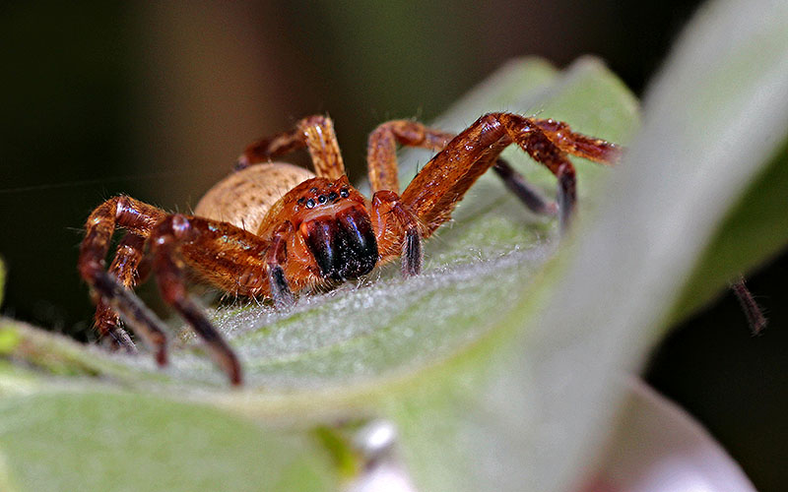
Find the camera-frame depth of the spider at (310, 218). That's 102 mm.
